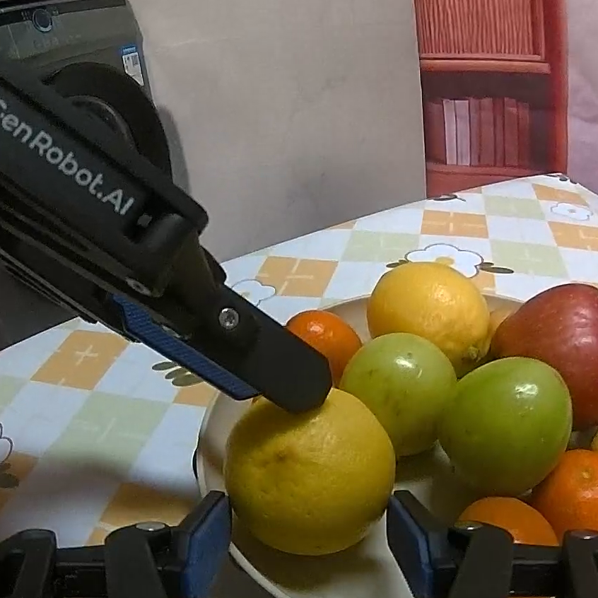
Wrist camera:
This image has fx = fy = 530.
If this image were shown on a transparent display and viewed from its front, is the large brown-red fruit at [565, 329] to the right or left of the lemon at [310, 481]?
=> Right
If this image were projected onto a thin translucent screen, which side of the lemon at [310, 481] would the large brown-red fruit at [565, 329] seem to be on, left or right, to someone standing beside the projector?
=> Right
